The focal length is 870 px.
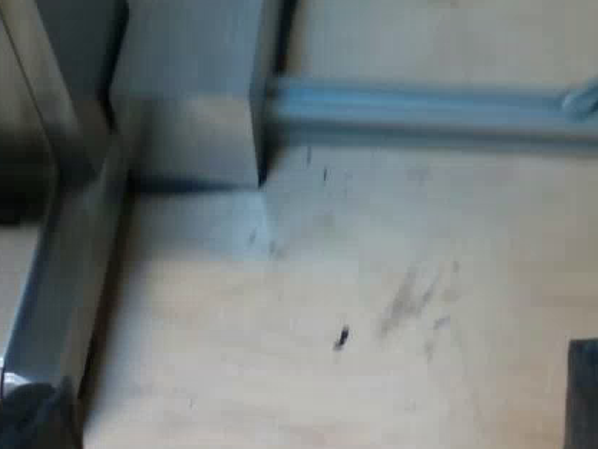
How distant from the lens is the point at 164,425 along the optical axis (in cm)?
44.9

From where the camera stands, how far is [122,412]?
1.489 ft

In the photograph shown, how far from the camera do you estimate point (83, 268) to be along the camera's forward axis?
444 mm

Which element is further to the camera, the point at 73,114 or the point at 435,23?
the point at 435,23

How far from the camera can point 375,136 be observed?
535 mm

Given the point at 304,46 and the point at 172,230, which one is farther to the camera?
the point at 304,46

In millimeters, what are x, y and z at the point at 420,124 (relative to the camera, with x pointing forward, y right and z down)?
(521, 73, -60)

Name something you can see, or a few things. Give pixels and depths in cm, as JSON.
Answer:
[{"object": "aluminium rail", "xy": [449, 112], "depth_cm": 52.1}]

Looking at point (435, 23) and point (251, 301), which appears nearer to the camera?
point (251, 301)

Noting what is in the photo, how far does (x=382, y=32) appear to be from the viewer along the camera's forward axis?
591mm

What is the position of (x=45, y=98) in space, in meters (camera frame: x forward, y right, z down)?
(0.426, -0.123, -0.061)

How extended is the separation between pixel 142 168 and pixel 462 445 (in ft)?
0.785

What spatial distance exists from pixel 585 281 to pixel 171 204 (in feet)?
0.792

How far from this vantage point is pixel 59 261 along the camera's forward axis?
44.1 cm

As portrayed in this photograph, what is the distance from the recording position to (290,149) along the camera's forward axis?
54.1 cm

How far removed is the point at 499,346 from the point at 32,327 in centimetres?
23.8

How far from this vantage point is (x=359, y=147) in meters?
0.539

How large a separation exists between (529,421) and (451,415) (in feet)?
0.129
